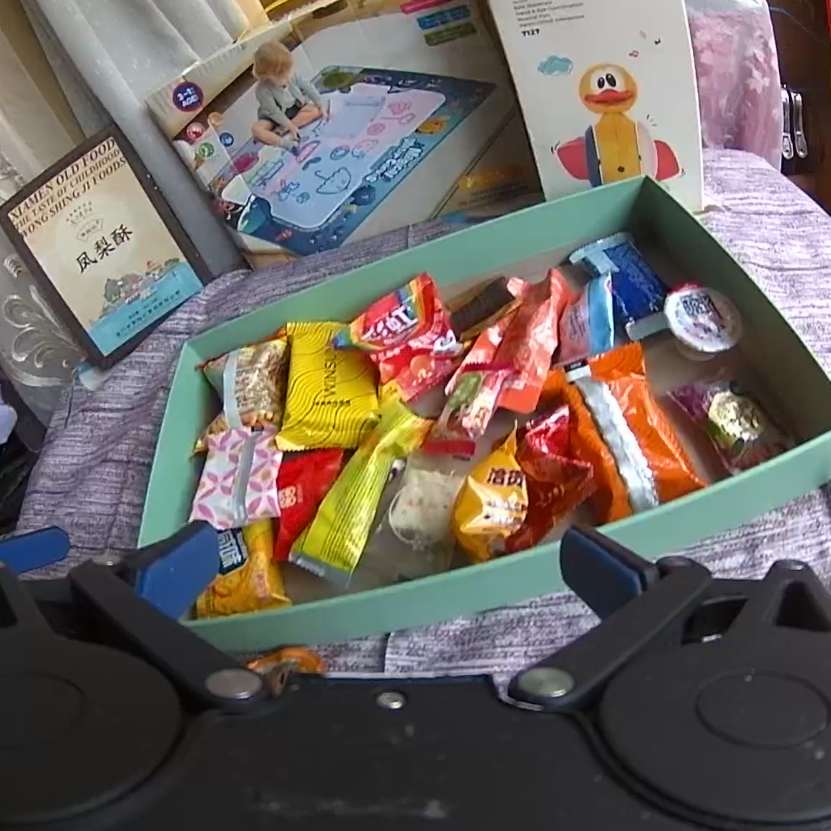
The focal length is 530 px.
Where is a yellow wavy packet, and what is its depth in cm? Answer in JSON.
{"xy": [333, 541], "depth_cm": 26.5}
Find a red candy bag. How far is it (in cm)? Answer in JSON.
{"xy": [404, 332], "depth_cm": 34.6}
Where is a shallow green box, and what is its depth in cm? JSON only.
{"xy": [539, 236], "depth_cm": 35.7}
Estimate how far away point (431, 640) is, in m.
0.25
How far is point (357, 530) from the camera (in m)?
0.27
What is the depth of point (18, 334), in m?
0.51
